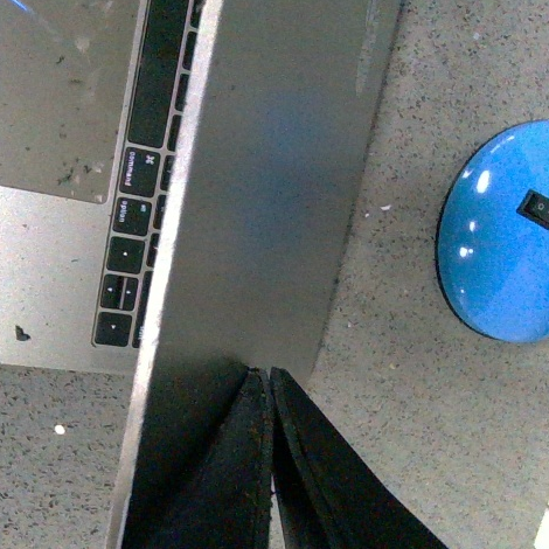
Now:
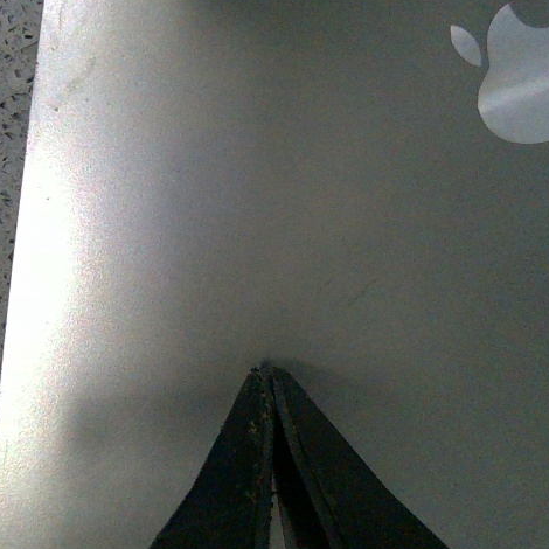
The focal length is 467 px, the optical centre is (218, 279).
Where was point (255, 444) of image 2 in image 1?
on the gripper
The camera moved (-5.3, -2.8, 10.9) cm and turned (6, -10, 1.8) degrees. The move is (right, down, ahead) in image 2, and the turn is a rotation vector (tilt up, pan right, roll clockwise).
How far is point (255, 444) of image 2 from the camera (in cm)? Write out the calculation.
Match in image 1: it moves with the camera, so can't triangulate
Depth ≈ 7.4 cm
